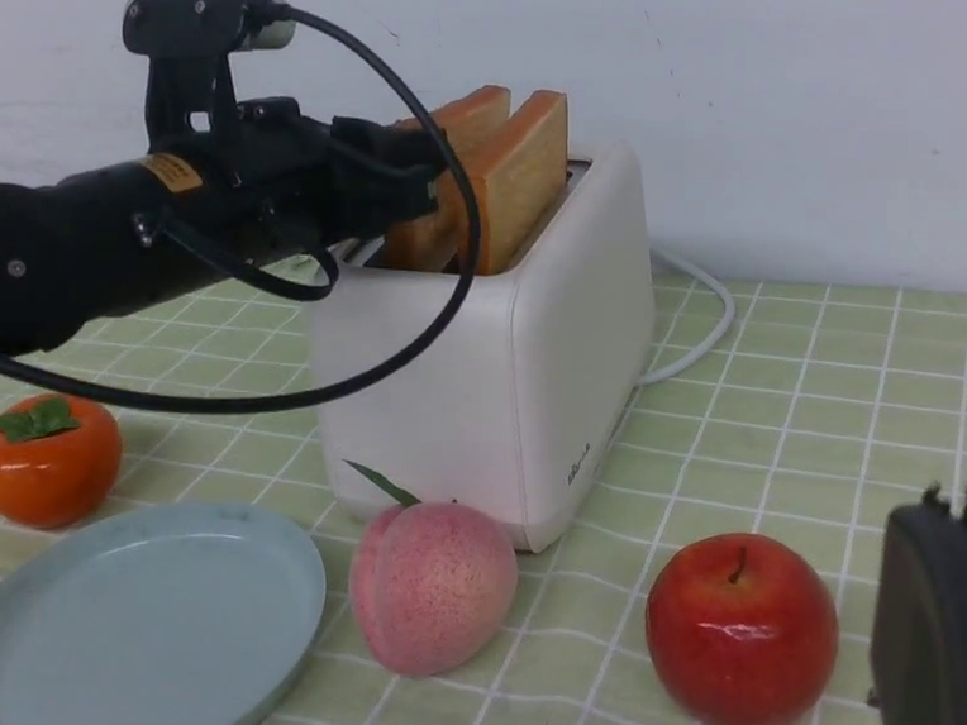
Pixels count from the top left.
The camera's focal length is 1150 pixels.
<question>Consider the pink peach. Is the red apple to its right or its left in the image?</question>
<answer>Right</answer>
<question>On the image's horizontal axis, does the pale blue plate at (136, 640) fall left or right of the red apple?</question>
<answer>Left</answer>
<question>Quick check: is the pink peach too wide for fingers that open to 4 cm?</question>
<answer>Yes</answer>
